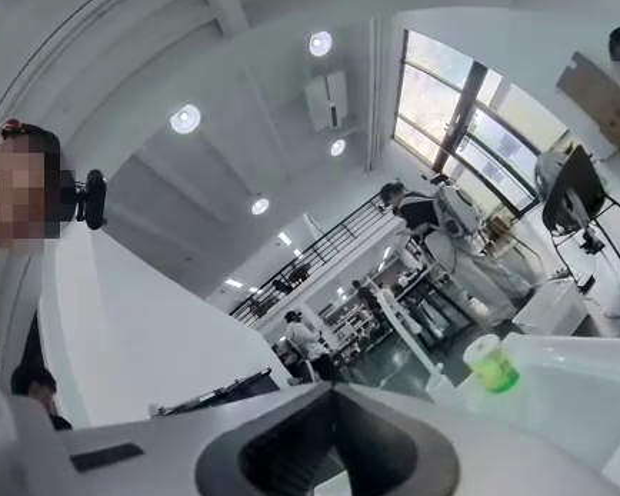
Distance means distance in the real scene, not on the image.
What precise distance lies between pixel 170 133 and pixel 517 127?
280.45 inches

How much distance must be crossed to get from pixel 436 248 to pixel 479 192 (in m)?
4.726

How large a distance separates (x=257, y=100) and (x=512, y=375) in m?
5.903

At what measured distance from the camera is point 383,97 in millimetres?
5103

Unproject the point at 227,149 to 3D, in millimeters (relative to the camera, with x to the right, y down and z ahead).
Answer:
(-2067, -2490, 5250)

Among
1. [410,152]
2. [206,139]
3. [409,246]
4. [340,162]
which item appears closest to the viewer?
[206,139]

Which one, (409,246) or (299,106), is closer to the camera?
(299,106)

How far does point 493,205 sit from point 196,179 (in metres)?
7.656

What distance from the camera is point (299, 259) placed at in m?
7.207

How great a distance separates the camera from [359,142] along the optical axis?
22.557 ft

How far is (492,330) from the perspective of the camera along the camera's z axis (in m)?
1.330

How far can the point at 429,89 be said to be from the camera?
423.2 centimetres

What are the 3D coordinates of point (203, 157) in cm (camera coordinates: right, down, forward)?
(-265.4, -227.8, 515.3)

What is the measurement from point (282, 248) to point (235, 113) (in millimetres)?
4996

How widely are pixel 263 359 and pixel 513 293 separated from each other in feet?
12.523

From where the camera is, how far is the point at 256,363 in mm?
3233

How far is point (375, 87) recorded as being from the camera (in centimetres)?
475.6

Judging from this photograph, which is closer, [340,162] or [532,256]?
[532,256]

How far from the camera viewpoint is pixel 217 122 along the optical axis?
460.1cm

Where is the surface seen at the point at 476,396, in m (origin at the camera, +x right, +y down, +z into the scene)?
(0.385, 0.338, 0.339)

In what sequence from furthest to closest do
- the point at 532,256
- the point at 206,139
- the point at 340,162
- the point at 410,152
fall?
1. the point at 340,162
2. the point at 410,152
3. the point at 206,139
4. the point at 532,256

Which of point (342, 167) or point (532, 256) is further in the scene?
point (342, 167)

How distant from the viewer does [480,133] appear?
3.811 metres
